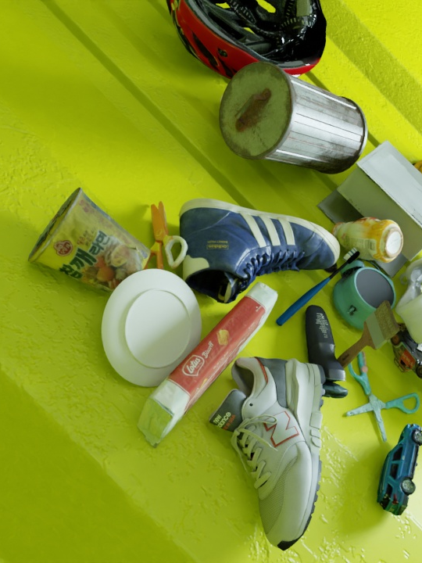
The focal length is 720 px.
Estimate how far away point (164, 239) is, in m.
0.898
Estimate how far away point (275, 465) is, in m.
0.783
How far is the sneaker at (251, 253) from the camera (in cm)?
93.7
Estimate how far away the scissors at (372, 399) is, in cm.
99.7
